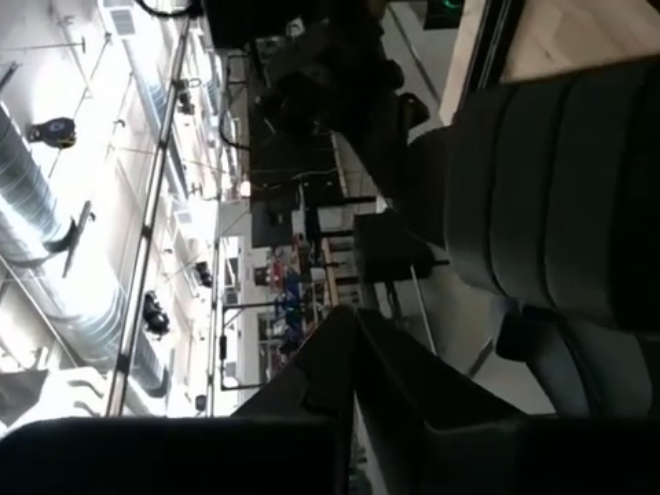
The point at (116,330) sits 3.7 meters from the camera.
Looking at the point at (182,94) and the point at (127,296), what sits nearer the lens is the point at (127,296).
Depth comparison of the point at (473,308) and the point at (367,341): the farther is the point at (473,308).
